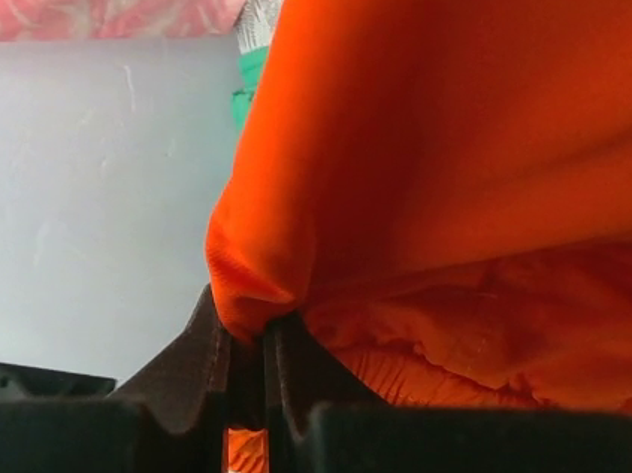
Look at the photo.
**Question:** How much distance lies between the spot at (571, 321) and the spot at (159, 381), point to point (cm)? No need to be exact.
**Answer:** 14 cm

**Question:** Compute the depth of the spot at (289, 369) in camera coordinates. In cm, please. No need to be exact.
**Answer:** 9 cm

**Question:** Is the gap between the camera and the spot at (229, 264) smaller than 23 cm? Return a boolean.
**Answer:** true

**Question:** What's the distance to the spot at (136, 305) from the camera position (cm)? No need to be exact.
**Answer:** 80 cm

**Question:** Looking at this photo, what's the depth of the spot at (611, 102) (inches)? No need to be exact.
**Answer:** 6 in

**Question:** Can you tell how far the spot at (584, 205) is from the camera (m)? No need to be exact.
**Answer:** 0.17 m

